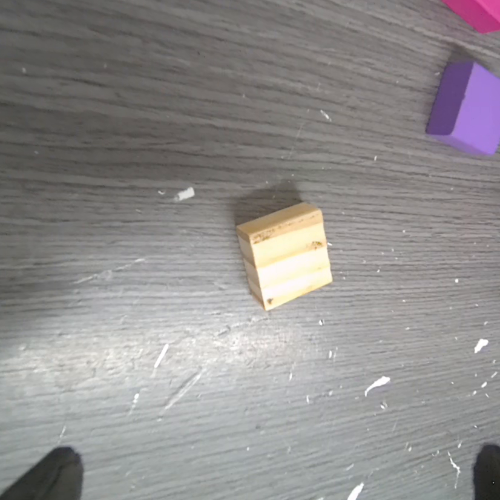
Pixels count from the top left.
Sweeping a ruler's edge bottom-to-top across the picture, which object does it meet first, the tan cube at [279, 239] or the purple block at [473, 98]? the tan cube
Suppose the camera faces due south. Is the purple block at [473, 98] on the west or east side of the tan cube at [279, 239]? west
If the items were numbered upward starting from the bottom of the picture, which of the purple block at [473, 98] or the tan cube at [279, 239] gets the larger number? the purple block
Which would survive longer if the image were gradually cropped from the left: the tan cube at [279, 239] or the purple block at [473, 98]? the purple block
